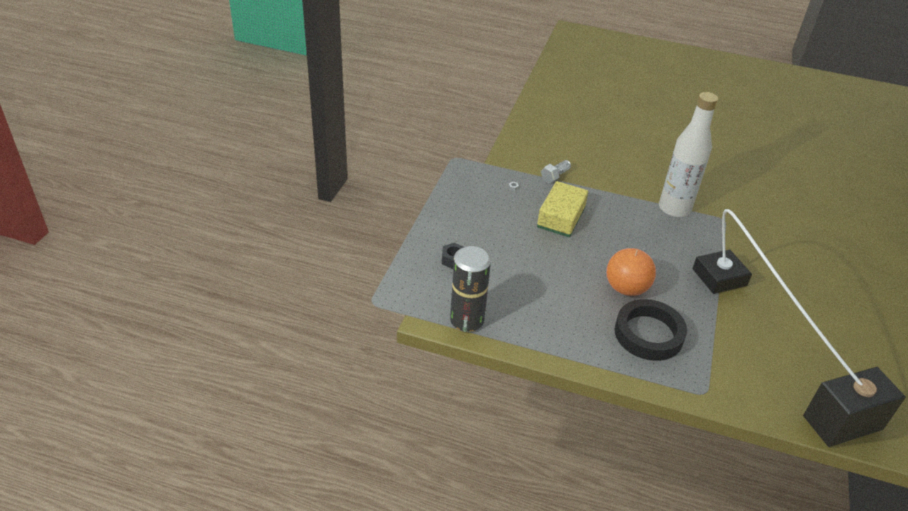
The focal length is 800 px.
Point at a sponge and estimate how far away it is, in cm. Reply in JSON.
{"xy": [562, 209], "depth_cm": 138.6}
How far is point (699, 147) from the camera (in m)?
1.353
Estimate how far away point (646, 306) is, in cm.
124.6
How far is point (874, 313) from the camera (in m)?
1.294
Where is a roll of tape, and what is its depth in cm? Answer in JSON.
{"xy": [643, 345], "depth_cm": 118.3}
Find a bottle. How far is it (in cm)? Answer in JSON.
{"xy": [689, 160], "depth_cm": 137.0}
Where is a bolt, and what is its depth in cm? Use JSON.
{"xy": [555, 171], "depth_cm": 148.7}
